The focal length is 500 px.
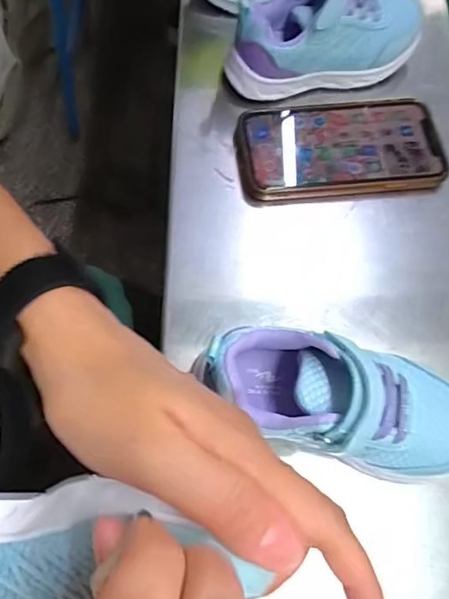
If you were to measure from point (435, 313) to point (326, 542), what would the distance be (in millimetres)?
224

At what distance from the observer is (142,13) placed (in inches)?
51.05

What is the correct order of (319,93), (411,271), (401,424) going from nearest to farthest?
1. (401,424)
2. (411,271)
3. (319,93)

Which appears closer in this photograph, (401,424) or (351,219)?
(401,424)

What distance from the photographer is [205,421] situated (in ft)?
0.578

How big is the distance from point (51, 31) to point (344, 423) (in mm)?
1369

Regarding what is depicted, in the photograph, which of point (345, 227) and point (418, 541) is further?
point (345, 227)

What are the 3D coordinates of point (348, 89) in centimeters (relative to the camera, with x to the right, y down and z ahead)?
(10.1, -17.9, 42.4)

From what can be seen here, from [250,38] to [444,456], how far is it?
306 mm

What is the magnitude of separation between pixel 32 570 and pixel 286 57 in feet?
1.201

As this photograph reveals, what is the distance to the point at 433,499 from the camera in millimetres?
316

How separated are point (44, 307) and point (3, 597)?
10.7 centimetres

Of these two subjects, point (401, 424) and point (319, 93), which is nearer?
point (401, 424)

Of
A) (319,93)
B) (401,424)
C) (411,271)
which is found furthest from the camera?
(319,93)

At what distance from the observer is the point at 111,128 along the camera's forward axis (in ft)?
4.311

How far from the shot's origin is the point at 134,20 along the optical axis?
1320mm

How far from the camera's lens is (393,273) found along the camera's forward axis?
0.372 meters

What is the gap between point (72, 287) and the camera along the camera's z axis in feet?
0.675

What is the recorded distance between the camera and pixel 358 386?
0.261 m

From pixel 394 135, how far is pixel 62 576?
0.368m

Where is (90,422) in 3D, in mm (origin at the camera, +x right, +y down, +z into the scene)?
(-47, 42, 171)

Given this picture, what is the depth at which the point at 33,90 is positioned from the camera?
1285 mm

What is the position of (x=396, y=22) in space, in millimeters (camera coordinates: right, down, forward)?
(133, -220, 399)
